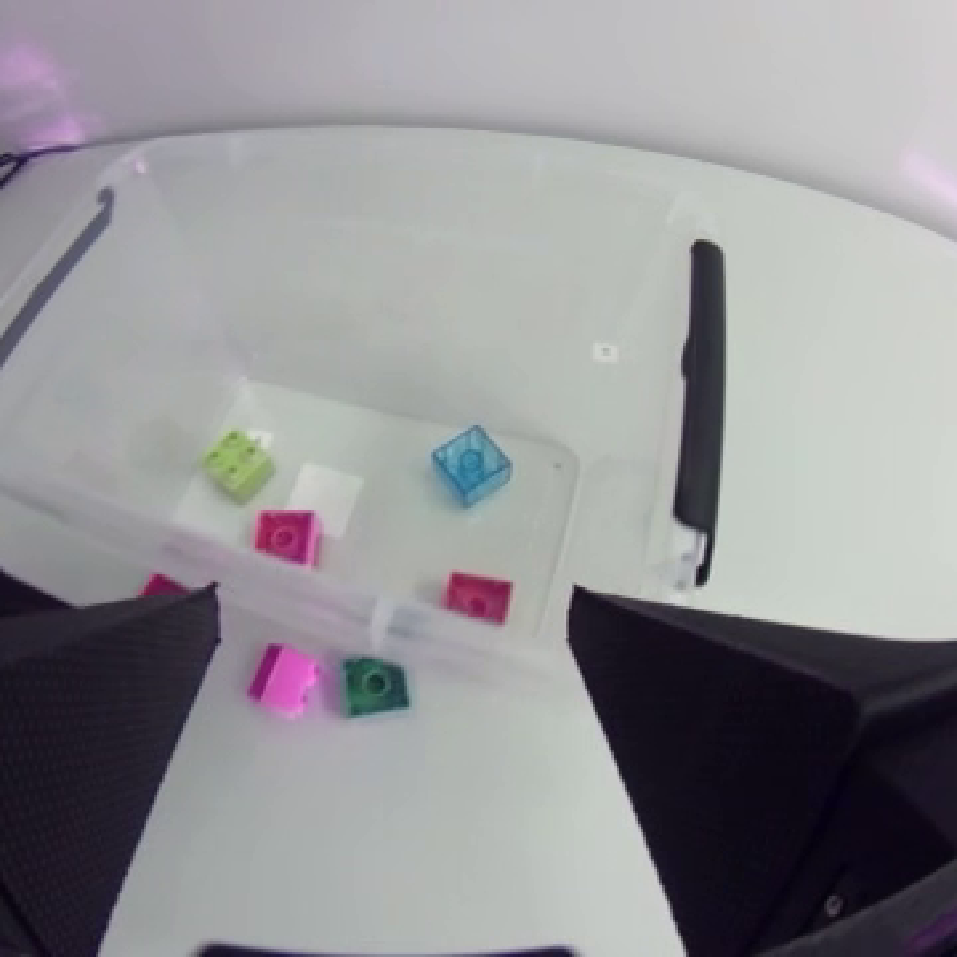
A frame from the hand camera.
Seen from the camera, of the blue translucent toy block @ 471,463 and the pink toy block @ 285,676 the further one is the blue translucent toy block.
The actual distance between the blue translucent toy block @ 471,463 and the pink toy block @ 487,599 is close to 0.08 meters.
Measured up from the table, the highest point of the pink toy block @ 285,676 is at 0.04 meters.
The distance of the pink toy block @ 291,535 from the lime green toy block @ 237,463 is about 0.06 meters.
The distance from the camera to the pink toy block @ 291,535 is 0.32 meters.
